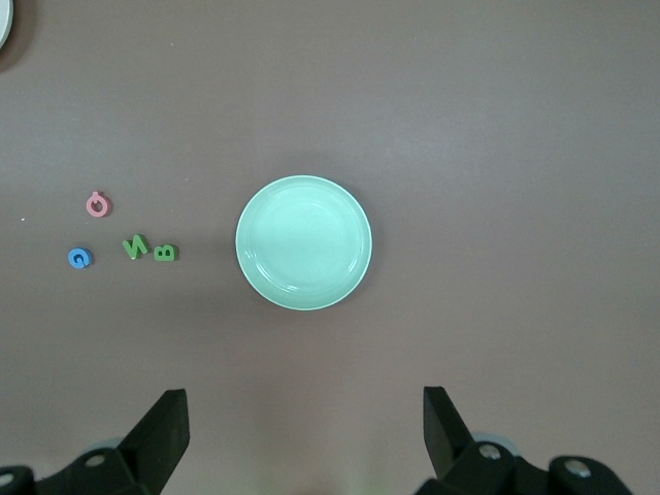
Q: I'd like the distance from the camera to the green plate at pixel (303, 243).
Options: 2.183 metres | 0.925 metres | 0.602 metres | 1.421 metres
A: 0.602 metres
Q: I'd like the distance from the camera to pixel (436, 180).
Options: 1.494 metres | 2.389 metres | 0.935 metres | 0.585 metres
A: 0.585 metres
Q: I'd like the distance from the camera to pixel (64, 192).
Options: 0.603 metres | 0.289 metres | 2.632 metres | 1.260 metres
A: 0.603 metres
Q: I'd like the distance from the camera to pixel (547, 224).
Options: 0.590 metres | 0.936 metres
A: 0.590 metres
